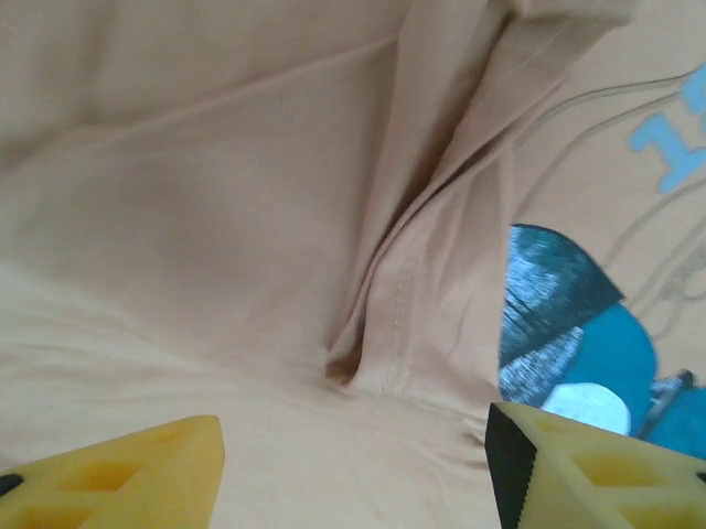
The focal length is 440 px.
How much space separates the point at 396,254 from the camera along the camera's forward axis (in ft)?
0.455

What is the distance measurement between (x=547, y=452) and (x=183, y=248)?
0.104 m

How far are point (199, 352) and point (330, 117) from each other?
83 millimetres

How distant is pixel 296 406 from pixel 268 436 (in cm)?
1.6

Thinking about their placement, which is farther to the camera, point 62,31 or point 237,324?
point 237,324

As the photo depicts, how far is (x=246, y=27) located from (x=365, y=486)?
164 mm

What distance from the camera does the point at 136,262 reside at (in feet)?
0.409

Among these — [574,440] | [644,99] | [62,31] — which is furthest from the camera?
[644,99]

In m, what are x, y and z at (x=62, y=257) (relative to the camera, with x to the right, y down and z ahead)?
(-0.080, -0.002, 0.120)

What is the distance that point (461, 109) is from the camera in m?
0.126

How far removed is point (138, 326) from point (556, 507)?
0.118 meters

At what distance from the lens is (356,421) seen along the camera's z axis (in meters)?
0.159

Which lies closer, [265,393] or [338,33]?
[338,33]

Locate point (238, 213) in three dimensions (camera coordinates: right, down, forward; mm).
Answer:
(-31, -15, 125)

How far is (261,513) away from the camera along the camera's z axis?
6.54 inches

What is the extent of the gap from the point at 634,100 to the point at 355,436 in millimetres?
147

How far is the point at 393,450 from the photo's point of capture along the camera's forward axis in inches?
6.58

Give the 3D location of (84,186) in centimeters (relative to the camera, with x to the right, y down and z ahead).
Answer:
(-7.0, -2.1, 11.5)

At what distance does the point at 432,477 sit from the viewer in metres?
0.176

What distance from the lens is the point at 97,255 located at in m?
0.122

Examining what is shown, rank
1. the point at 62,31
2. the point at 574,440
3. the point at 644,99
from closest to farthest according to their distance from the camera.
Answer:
the point at 574,440 < the point at 62,31 < the point at 644,99

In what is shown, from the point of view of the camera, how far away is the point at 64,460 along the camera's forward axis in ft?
0.223

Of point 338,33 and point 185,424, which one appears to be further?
point 338,33
